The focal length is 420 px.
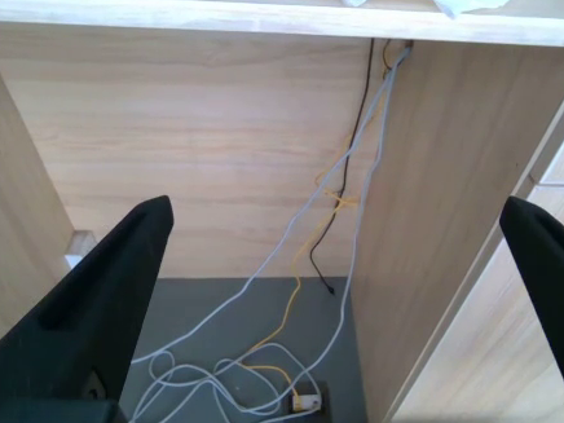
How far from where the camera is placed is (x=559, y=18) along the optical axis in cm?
27.1

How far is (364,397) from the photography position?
1015 millimetres

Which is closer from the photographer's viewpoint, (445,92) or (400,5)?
(400,5)

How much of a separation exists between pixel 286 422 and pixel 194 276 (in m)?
0.465

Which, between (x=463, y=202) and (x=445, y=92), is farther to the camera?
(x=445, y=92)

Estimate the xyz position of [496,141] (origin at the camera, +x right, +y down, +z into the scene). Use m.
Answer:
(0.224, -0.072, 0.446)

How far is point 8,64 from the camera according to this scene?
31.97 inches

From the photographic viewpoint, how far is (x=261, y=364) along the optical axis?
1.067 metres

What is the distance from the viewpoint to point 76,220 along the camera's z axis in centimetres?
108.6

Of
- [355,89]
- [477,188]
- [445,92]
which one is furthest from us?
[355,89]

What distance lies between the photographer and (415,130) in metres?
0.683

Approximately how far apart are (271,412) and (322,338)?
219 mm

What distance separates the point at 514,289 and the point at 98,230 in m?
0.947

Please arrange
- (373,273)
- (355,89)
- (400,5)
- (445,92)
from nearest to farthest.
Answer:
(400,5) → (445,92) → (355,89) → (373,273)

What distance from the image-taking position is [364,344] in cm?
103.2

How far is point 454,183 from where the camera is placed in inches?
21.43

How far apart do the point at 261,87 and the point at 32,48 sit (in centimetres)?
39.5

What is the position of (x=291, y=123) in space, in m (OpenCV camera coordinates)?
(0.022, -0.174, 0.883)

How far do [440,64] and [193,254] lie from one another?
79.6 cm

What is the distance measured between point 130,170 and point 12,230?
0.249m

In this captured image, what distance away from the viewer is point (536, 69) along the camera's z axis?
0.379 metres

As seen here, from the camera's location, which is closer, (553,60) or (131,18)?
(131,18)

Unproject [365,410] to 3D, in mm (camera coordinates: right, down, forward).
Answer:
(198, 469, 998)
